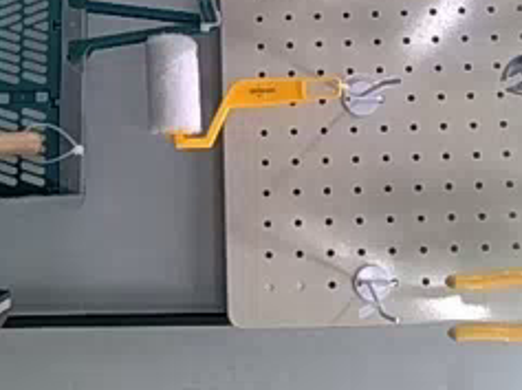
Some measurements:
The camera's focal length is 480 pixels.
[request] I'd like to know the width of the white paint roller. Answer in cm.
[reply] The white paint roller has a width of 4.0 centimetres.
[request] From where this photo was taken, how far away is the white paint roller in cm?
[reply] The camera sees the white paint roller at a depth of 37.5 centimetres.
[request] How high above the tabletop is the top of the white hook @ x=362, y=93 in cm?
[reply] The top of the white hook @ x=362, y=93 is 3.5 centimetres above the tabletop.
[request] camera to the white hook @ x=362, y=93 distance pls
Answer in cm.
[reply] From where the picture was taken, the white hook @ x=362, y=93 is about 46.3 centimetres away.
